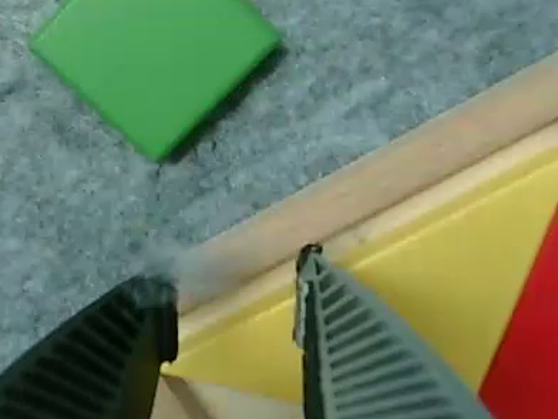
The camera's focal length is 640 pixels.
Comparing how far point x=199, y=415 and the wooden tray located at x=444, y=138 are from the camera, the farther is point x=199, y=415.
Point x=125, y=84 and the wooden tray located at x=444, y=138 sit about 2.5 inches from each other.
Measured point to point, point x=420, y=211 and point x=513, y=120 are 1.0 inches apart.
Point x=510, y=399 and point x=525, y=160 are 2.0 inches apart.
The range from the camera to point x=525, y=160 is 5.2 inches.
From the lens, point x=513, y=120 is about 5.0 inches away.
From the lens, point x=510, y=399 is about 5.7 inches away.
